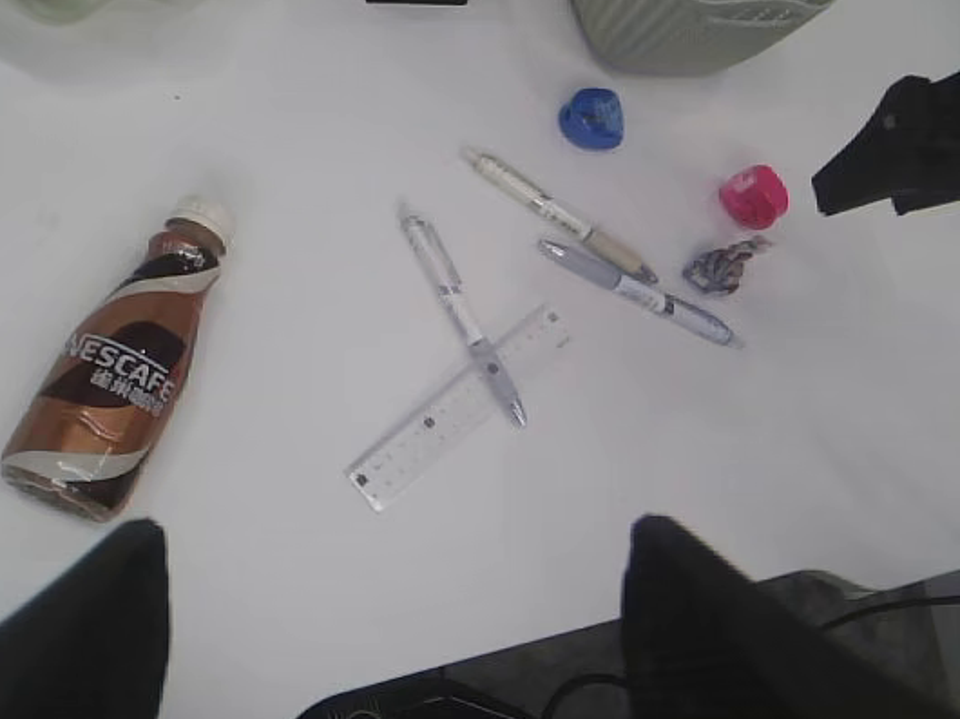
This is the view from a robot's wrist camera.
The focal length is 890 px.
The bottle located at (80, 448) sits 29.3cm from the gripper's fingertips.
